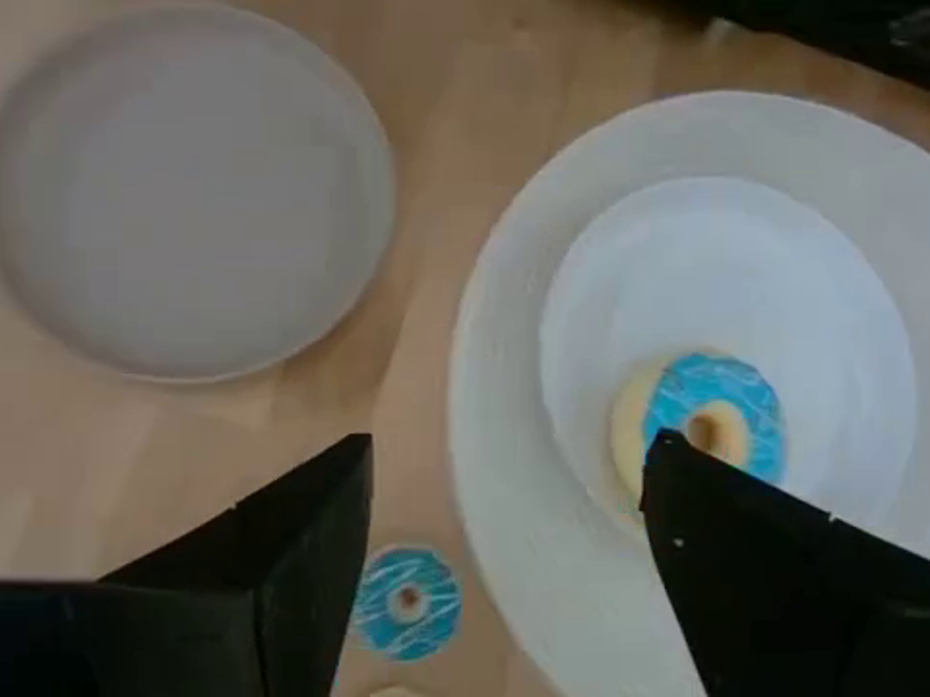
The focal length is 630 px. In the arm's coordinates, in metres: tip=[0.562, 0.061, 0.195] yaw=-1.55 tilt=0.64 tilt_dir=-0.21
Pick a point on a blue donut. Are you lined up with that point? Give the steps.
Blue donut: at (407, 570)
Going straight down, the gripper lands at: (393, 505)
Gap right in the picture ≈ 0.005 m
Gap up in the picture ≈ -0.028 m
Picture right, in the arm's axes = (cos(yaw), sin(yaw)) = (cos(-1.55), sin(-1.55)) = (0.021, -1.000)
Picture up, in the arm's axes = (-sin(yaw), cos(yaw)) = (1.000, 0.021)
Move = gap right × picture right + gap up × picture up = 0.005 × (0.021, -1.000) + (-0.028) × (1.000, 0.021) = (-0.028, -0.006) m
Target = tip + move = (0.562, 0.061) + (-0.028, -0.006) = (0.534, 0.055) m
Length of the move = √((-0.028)² + (-0.006)²) = 0.029 m
Lined up (within 0.02 m)? 0.029 ≥ 0.02, so no
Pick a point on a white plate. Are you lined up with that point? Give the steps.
White plate: at (188, 175)
Going straight down, the gripper lands at: (393, 505)
Gap right in the picture ≈ -0.105 m
Gap up in the picture ≈ 0.158 m
Picture right, in the arm's axes = (cos(yaw), sin(yaw)) = (cos(-1.55), sin(-1.55)) = (0.021, -1.000)
Picture up, in the arm's axes = (-sin(yaw), cos(yaw)) = (1.000, 0.021)
Move = gap right × picture right + gap up × picture up = -0.105 × (0.021, -1.000) + 0.158 × (1.000, 0.021) = (0.156, 0.108) m
Target = tip + move = (0.562, 0.061) + (0.156, 0.108) = (0.718, 0.169) m
Length of the move = √(0.156² + 0.108²) = 0.190 m
Lined up (within 0.02 m)? 0.190 ≥ 0.02, so no
